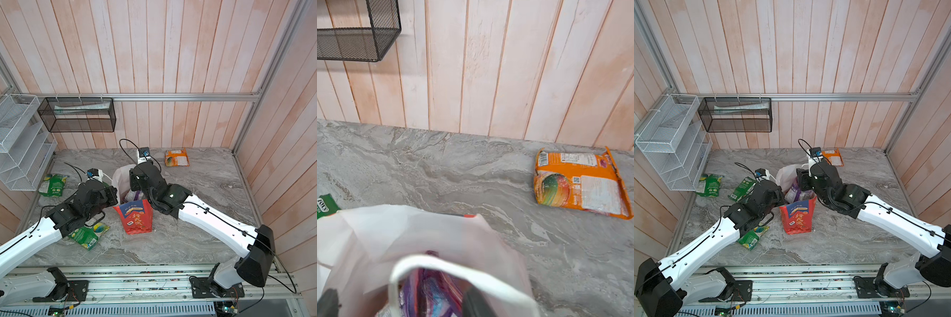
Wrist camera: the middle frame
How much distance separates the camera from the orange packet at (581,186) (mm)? approximately 513 millimetres
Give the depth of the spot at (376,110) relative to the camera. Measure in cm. approximately 59.5 centimetres
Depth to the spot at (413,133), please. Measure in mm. approximately 611 millimetres
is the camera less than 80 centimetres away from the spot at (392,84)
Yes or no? yes
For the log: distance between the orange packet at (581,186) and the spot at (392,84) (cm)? approximately 43.3 centimetres
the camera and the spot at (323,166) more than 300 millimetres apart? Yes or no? yes
